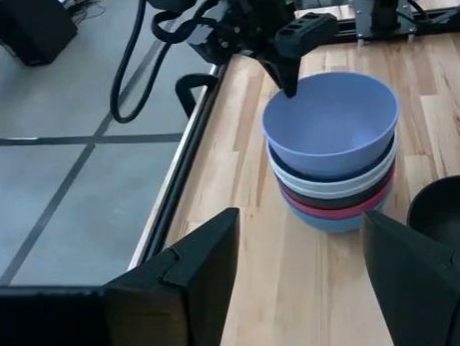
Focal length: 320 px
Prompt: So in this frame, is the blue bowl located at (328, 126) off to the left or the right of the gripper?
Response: right

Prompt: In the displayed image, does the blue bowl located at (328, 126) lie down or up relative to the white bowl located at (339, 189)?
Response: up

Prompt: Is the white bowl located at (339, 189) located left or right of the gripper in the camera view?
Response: right

